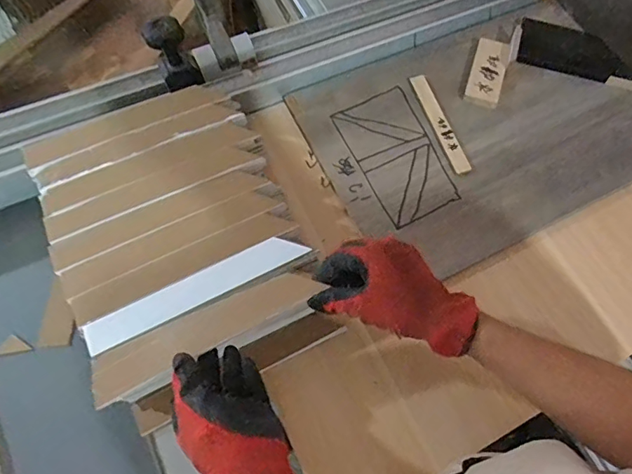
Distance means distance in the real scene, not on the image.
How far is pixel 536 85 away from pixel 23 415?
0.812 metres

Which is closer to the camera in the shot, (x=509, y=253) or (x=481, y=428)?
(x=481, y=428)

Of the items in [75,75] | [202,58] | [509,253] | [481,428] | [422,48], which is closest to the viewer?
[481,428]

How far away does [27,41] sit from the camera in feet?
6.067

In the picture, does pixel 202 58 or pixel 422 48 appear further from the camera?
pixel 422 48

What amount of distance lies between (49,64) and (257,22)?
821mm

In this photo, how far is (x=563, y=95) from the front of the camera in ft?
2.252

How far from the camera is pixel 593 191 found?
63.2 centimetres

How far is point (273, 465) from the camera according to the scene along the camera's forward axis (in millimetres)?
398

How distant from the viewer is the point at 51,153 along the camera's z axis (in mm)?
640

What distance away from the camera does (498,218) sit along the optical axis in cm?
62.8

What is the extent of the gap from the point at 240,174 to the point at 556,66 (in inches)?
20.92

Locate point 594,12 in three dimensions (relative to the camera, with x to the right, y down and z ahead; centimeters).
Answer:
(63.9, -51.7, 101.7)

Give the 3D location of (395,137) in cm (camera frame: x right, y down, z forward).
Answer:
(11.8, -14.6, 68.9)

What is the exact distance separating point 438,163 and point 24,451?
2.009ft

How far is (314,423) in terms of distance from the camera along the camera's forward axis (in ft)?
1.817

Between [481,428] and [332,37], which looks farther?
[332,37]

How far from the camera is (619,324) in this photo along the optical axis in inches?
22.24

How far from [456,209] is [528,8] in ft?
1.281

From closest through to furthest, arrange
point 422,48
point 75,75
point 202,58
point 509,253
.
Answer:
1. point 509,253
2. point 202,58
3. point 422,48
4. point 75,75

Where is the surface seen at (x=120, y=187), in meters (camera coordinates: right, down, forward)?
(-0.225, -0.059, 0.611)

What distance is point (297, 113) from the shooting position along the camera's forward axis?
2.370ft

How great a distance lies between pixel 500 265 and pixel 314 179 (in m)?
0.281
